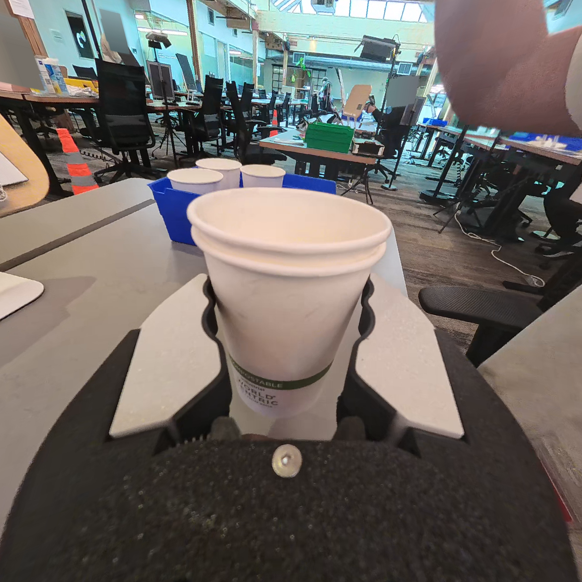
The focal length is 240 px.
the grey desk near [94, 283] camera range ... 34.6 centimeters
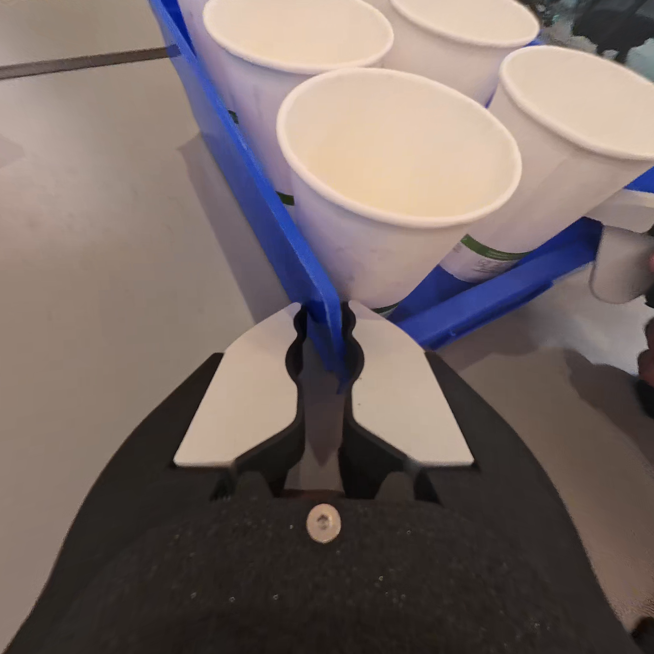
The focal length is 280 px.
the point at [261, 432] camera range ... 6.9 centimeters
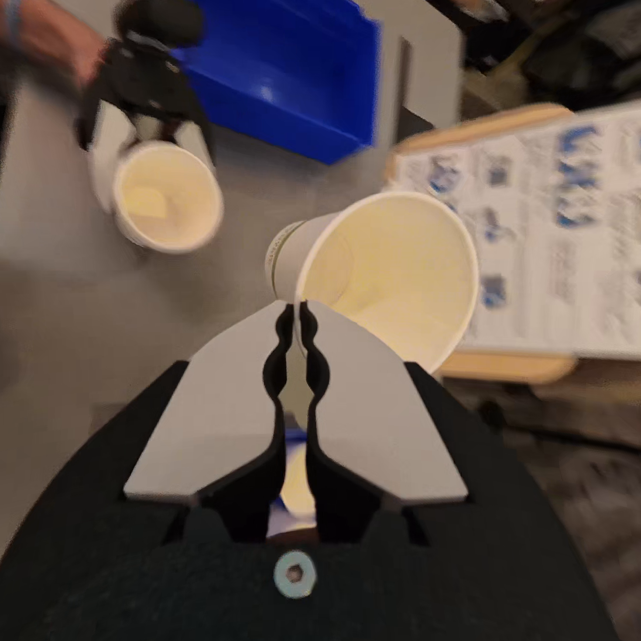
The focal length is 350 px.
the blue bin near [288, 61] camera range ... 59.9 centimeters
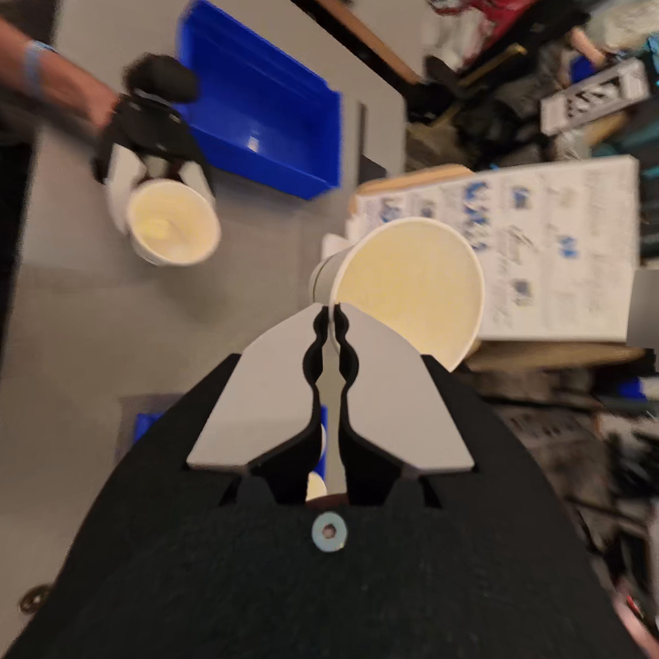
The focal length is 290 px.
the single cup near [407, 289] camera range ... 16.5 centimeters
